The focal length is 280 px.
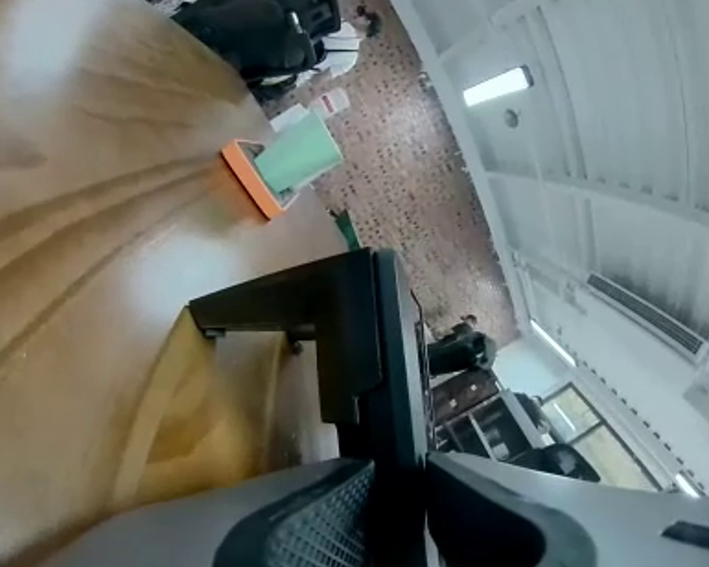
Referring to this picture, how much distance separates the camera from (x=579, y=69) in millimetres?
1403

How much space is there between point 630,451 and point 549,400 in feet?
4.99

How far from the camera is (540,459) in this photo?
3.032ft

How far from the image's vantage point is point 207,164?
226mm

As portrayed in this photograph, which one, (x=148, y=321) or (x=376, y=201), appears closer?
(x=148, y=321)

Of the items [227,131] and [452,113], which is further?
[452,113]

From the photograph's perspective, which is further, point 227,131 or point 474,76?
point 474,76

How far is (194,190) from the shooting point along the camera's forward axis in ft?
0.63

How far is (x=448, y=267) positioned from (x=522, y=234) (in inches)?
47.86

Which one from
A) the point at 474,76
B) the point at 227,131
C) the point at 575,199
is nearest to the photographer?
the point at 227,131

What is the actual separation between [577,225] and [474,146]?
67.80 inches

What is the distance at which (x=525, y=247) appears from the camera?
3.63 meters

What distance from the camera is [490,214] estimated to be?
12.178 ft

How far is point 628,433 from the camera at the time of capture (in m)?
2.35

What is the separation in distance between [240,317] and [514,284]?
4813 millimetres

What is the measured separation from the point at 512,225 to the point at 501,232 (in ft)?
0.68

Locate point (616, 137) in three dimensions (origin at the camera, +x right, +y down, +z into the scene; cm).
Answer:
(191.6, -118.9, 142.2)

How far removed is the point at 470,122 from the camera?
3179 mm

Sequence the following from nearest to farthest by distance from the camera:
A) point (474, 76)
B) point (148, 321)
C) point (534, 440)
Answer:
point (148, 321)
point (534, 440)
point (474, 76)

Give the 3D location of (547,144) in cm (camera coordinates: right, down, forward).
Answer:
(187.5, -146.0, 223.1)

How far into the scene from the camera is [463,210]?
3670 millimetres

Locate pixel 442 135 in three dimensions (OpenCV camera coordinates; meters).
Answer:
(1.078, -1.946, 3.261)

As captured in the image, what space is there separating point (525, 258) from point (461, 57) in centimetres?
278.8
